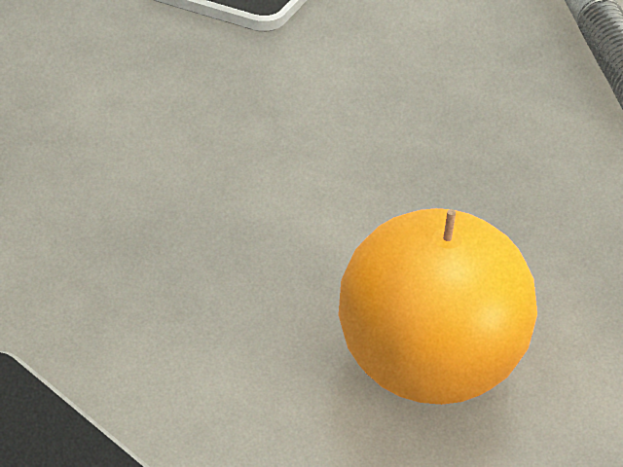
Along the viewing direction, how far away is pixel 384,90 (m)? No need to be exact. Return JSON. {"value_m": 0.49}
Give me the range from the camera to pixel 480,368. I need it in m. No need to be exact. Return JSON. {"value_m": 0.33}
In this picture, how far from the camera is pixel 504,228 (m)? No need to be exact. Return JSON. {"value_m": 0.42}
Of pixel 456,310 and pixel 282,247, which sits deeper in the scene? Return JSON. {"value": "pixel 282,247"}
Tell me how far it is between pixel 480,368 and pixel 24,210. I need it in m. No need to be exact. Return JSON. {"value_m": 0.18}
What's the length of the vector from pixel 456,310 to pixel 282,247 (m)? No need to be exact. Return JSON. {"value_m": 0.10}
